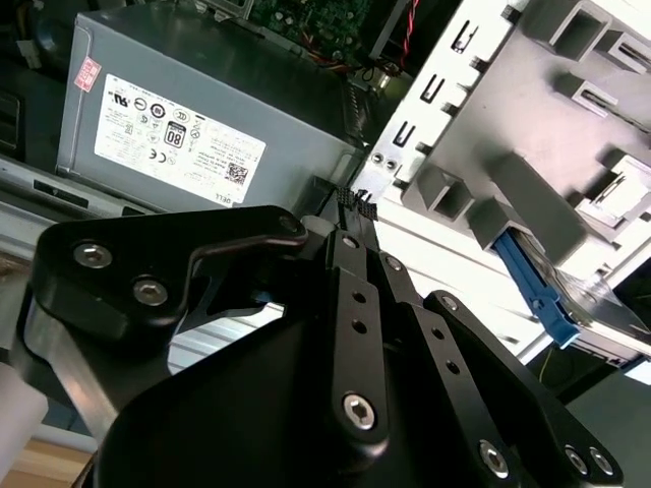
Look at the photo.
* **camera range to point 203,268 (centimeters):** 9.0
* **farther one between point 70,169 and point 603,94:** point 603,94
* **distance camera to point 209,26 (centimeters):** 25.0
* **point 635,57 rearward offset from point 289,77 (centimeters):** 4.9
